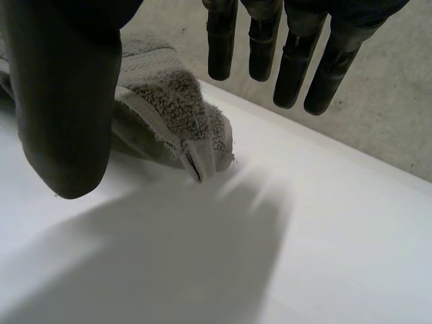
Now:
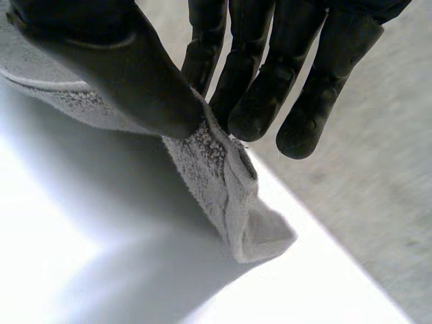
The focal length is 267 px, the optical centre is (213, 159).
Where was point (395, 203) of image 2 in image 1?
[421, 99]
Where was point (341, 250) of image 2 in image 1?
[385, 163]
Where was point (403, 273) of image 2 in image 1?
out of view
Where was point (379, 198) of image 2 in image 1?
[404, 100]
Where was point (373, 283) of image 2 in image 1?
[424, 181]
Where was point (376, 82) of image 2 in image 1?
out of view
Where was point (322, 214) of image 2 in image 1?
[354, 138]
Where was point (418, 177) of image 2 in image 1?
out of view
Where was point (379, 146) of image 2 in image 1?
[388, 52]
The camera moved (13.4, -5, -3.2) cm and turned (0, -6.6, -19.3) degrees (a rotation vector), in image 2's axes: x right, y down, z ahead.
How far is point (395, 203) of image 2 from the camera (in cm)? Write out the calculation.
In image 1: (421, 99)
Lens distortion: small
With the camera's turn undone = (421, 99) rotated by (0, 6.6, 19.3) degrees = (485, 178)
Parallax in x = 485 − 395 = 90 px
Pixels from centre = 485 − 213 = 272 px
Depth = (focal length × move right − pixels from centre × move ahead) / parallax = (267 × 13.4 − 272 × (-3.2)) / 90 = (3577.8 − (-870.4)) / 90 = 4448.2 / 90 = 49.4 cm
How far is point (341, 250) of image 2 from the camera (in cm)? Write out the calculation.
In image 1: (385, 163)
Lens distortion: small
With the camera's turn undone = (385, 163) rotated by (0, 6.6, 19.3) degrees = (419, 230)
Parallax in x = 419 − 341 = 78 px
Pixels from centre = 419 − 213 = 206 px
Depth = (focal length × move right − pixels from centre × move ahead) / parallax = (267 × 13.4 − 206 × (-3.2)) / 78 = (3577.8 − (-659.2)) / 78 = 4237 / 78 = 54.3 cm
